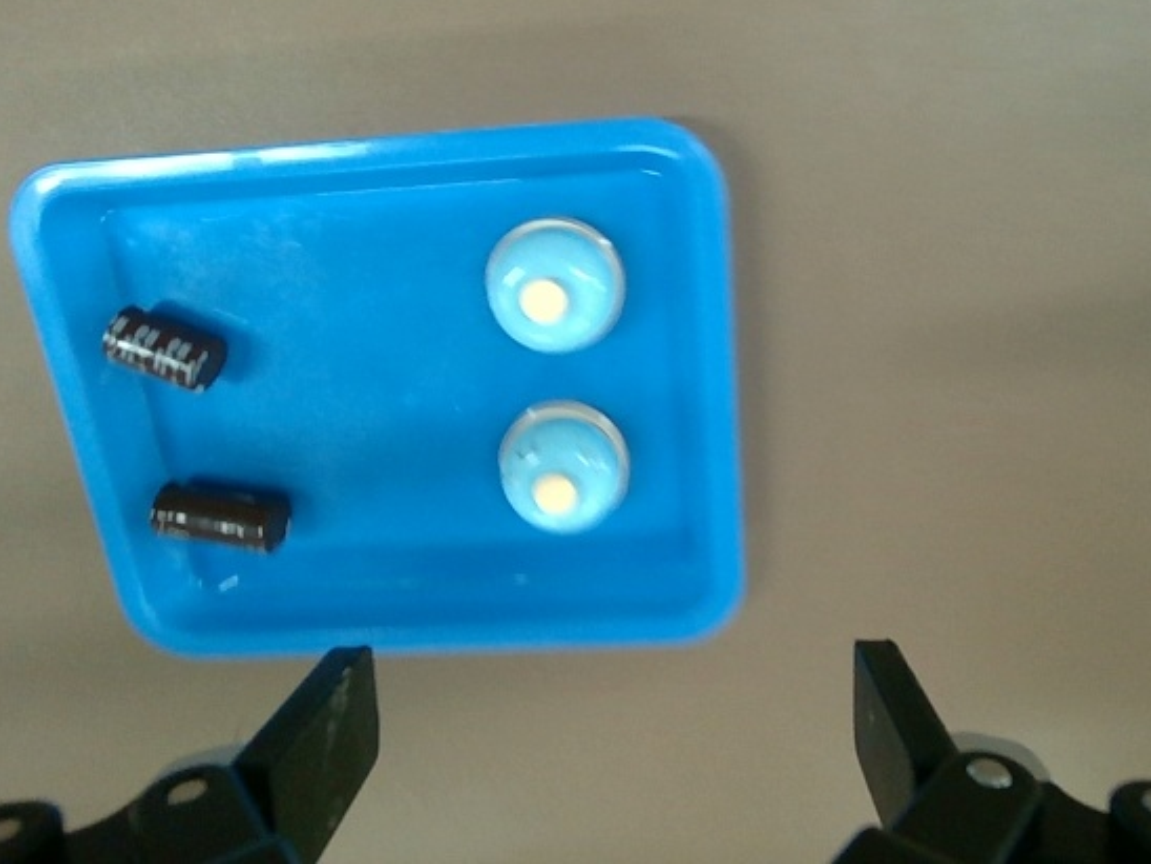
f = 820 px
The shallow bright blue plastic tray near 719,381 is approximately 33 cm in width.
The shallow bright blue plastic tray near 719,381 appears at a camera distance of 38 cm.
